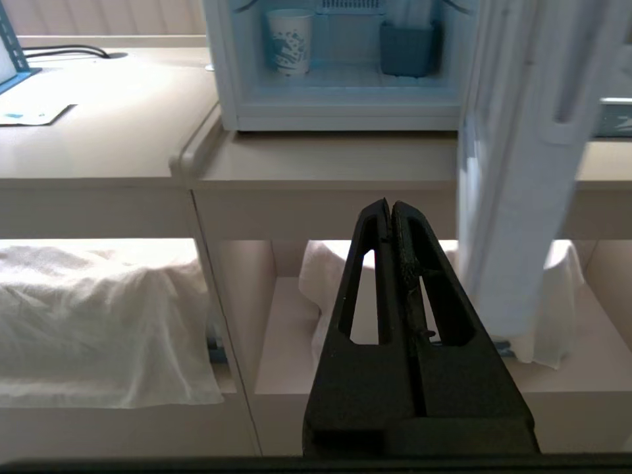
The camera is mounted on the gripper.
the fridge seen at (340, 112) distance to camera ... 61.1 centimeters.
nearer the camera, the point at (218, 135) or the point at (27, 340) ... The point at (218, 135).
the fridge seen at (340, 112) ↔ the point at (218, 135) distance ... 18.3 centimeters.
the point at (545, 216) depth value ... 24.4 centimeters.
lens-to-point at (580, 41) distance ... 18.9 centimeters.
distance between the point at (580, 41) and the point at (501, 266) ... 13.9 centimeters.
